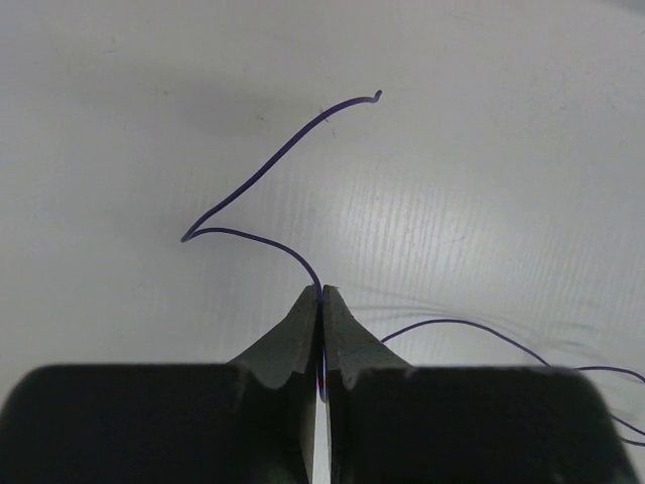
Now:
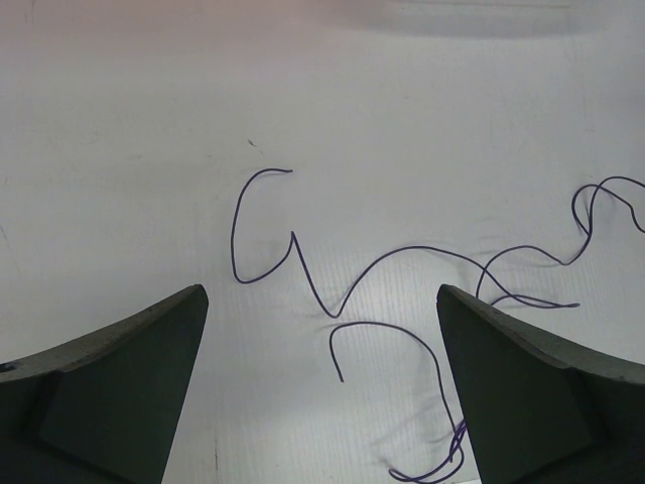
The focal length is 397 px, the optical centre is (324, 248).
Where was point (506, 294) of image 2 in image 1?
hidden
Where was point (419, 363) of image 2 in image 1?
hidden
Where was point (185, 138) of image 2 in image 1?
[231, 79]
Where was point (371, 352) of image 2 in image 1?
hidden
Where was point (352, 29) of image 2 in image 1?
out of view
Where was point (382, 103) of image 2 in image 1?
[522, 102]
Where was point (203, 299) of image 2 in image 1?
on the gripper
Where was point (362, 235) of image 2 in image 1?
[425, 280]
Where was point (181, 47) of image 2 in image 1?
out of view
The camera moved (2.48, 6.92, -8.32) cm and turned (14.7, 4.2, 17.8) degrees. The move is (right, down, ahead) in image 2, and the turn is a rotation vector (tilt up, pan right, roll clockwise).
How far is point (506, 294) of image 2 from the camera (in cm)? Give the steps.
In image 1: hidden, so can't triangulate
Depth ≈ 31.5 cm
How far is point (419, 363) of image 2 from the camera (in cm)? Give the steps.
In image 1: hidden, so can't triangulate
Depth ≈ 29.7 cm
